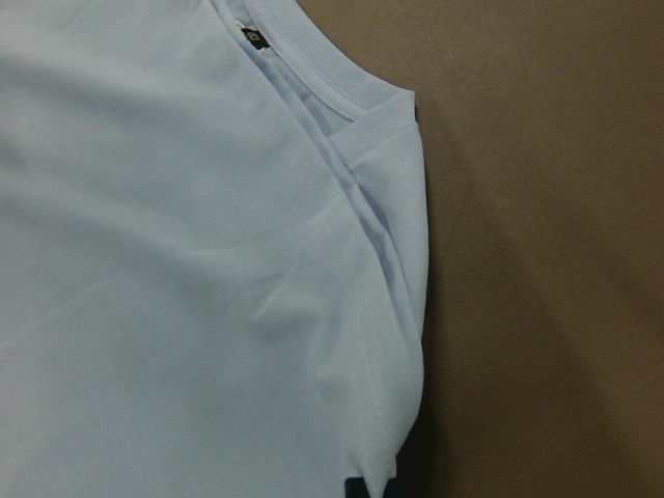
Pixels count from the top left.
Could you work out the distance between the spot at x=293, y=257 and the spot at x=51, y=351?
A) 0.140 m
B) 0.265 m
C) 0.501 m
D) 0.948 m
A
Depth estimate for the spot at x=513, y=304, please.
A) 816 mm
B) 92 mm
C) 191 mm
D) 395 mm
C
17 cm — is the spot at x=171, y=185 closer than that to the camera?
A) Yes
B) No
B
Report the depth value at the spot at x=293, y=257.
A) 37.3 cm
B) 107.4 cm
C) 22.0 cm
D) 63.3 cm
C
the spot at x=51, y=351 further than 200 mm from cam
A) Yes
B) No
A
